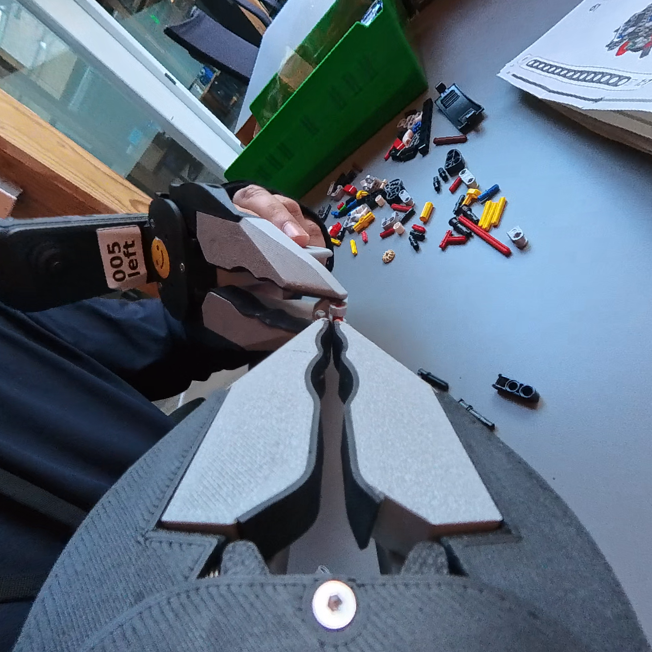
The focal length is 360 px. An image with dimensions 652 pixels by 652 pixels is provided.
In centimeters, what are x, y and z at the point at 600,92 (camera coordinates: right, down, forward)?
(16.6, -13.8, 22.8)

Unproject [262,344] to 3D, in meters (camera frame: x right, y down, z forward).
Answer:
(-0.032, 0.011, 0.185)

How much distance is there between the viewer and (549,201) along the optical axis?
0.241 m

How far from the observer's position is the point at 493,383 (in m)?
0.201

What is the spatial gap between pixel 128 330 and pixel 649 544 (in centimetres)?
43.7

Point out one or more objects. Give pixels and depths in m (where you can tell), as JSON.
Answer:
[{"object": "grey connector", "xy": [338, 310]}, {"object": "black pin", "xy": [433, 379]}, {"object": "green bin", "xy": [336, 92], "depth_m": 0.450}, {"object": "black two-hole beam", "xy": [515, 390], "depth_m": 0.183}]

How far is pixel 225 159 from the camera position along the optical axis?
15.088 ft

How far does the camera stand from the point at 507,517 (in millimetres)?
62

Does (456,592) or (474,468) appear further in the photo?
(474,468)

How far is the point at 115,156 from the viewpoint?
149.80 inches

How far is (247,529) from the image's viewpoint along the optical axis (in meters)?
0.061

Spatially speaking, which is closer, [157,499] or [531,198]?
[157,499]

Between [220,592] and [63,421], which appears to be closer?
[220,592]

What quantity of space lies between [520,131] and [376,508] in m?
0.329

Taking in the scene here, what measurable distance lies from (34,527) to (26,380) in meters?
0.118

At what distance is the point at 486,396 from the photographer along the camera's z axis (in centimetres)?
19.9

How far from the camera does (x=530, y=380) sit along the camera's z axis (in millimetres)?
188

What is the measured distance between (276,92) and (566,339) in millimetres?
624
